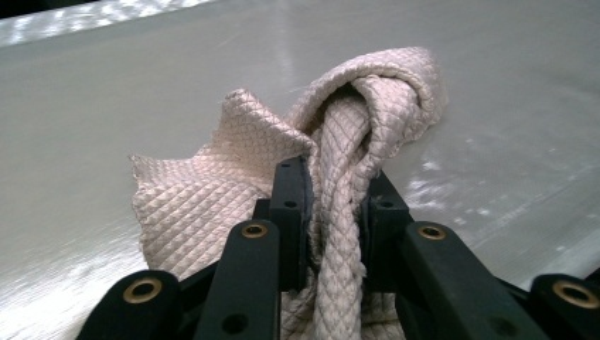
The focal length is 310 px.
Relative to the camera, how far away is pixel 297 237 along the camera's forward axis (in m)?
0.07

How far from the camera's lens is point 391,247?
0.07 metres

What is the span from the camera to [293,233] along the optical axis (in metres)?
0.07

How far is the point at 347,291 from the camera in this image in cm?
7.2

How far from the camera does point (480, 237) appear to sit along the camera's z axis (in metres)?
0.17

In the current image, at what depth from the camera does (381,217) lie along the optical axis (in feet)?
0.24
